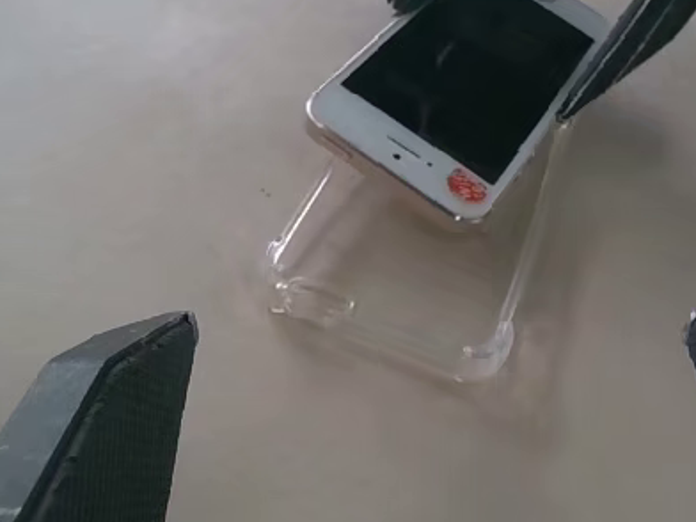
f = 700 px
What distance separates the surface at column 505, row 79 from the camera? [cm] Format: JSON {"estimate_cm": 21.5}
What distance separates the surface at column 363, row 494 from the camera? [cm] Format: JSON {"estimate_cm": 14.1}
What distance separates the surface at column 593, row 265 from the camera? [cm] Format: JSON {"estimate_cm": 19.6}
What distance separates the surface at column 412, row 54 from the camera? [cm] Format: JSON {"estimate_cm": 21.0}
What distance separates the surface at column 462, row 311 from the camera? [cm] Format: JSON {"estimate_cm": 17.9}
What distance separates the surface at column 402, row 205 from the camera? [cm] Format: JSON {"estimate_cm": 20.4}
